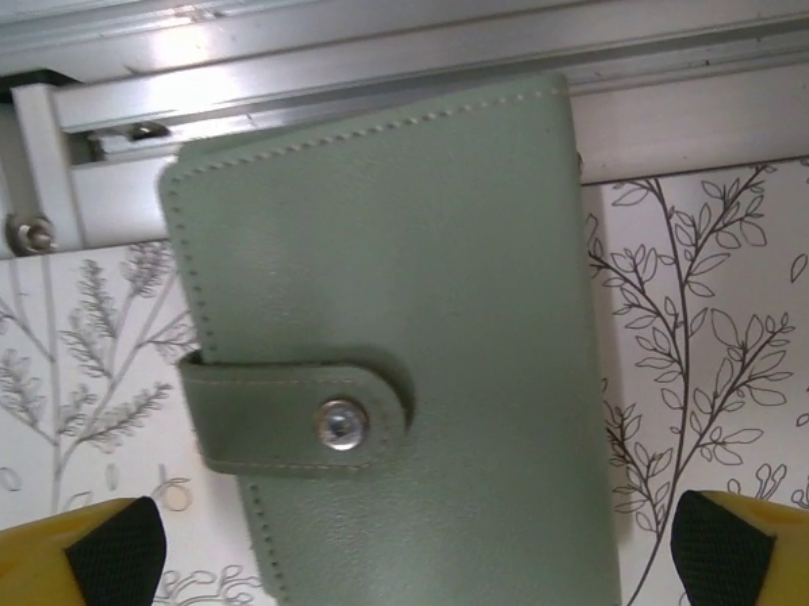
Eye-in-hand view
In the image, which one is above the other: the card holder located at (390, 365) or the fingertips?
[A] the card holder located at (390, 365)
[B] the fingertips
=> [A]
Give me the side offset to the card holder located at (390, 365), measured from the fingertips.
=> 0.5 centimeters to the left.
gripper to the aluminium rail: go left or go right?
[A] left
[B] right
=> [B]
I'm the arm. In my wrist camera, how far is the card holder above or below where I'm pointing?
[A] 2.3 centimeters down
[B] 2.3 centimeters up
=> [B]
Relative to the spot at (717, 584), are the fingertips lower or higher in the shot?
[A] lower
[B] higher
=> [B]
